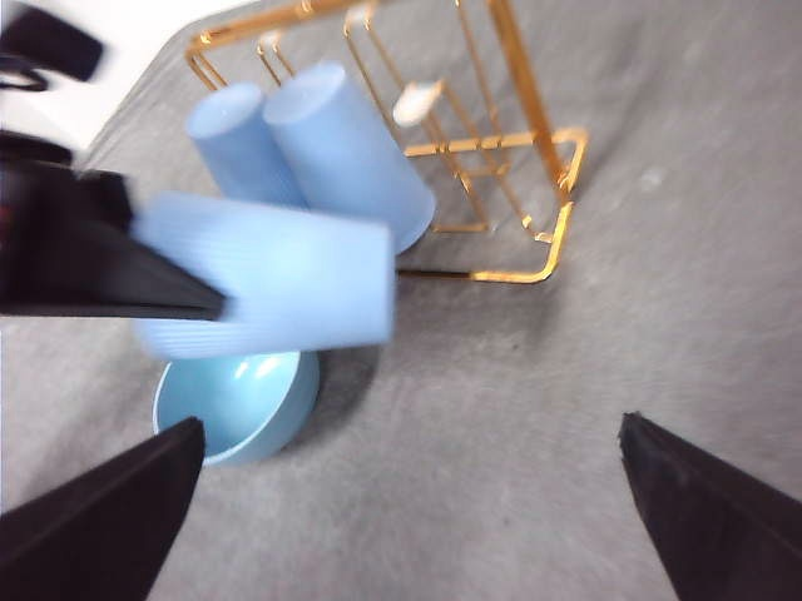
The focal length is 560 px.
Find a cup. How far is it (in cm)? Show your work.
Pixel: (346, 162)
Edges: (289, 80), (404, 249)
Apparent size = sqrt((404 - 289)**2 + (249 - 80)**2) = 204 px
True size ~ 12.7 cm
Distance from the camera = focal length * true size / apparent size = 560 * 12.7 / 204 = 34.9 cm
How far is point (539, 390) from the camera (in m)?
0.328
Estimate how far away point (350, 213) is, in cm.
35.9
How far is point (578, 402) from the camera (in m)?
0.314
